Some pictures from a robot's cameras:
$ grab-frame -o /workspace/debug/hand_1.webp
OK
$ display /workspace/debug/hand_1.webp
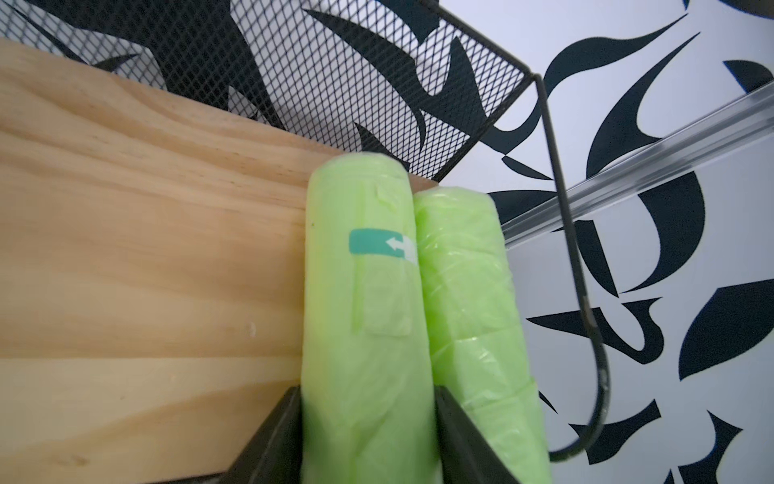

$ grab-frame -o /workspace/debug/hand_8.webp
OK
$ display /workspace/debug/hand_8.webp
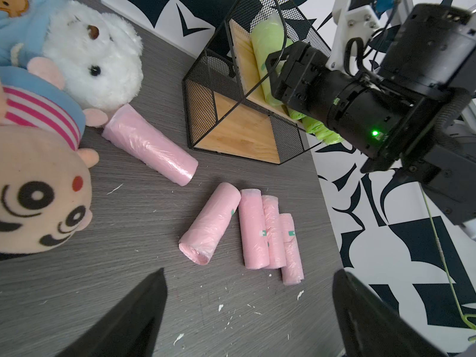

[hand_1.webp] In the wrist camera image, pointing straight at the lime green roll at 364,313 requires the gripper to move up.
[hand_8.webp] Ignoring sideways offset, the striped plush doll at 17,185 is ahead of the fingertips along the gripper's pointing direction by 2.6 inches.
